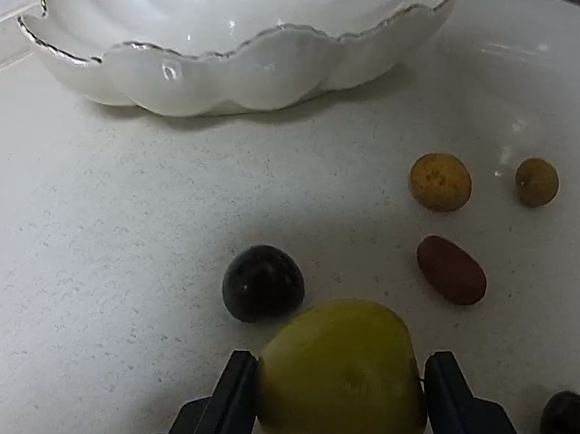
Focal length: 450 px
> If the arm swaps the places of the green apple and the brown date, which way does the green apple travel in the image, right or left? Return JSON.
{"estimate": "right"}
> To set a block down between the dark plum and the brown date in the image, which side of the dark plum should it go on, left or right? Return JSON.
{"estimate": "right"}
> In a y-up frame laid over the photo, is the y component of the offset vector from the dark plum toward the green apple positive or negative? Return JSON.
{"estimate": "negative"}
